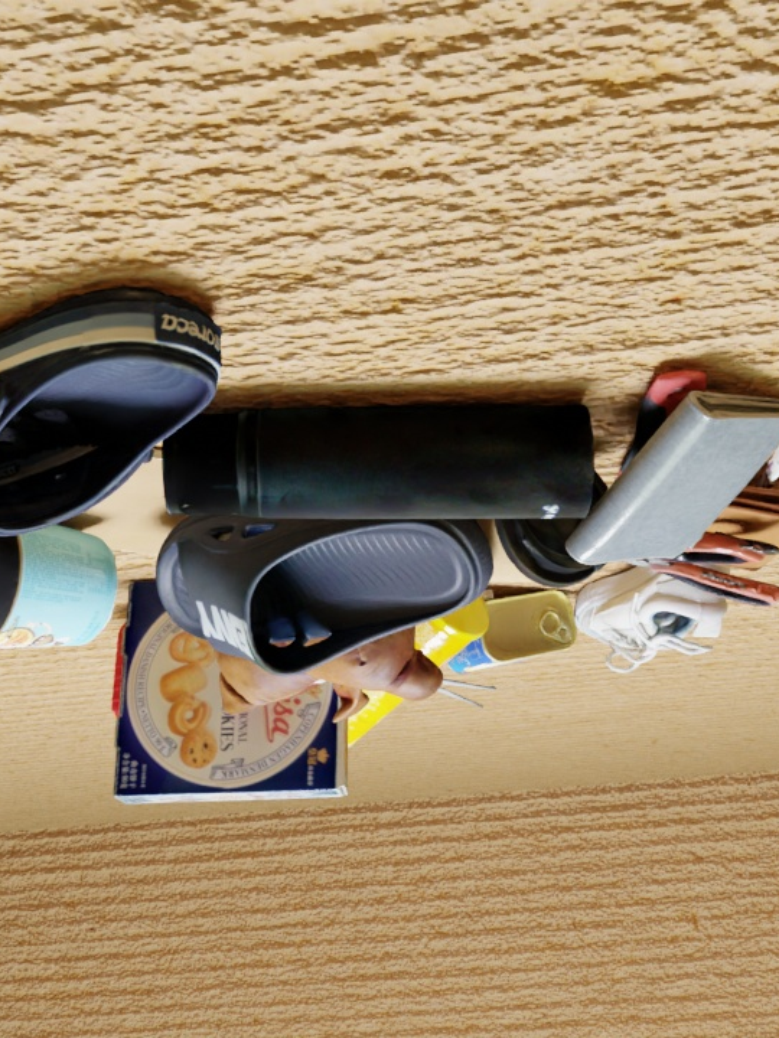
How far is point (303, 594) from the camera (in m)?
0.82
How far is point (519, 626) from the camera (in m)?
1.20
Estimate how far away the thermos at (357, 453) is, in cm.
78.2
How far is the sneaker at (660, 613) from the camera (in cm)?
115.7
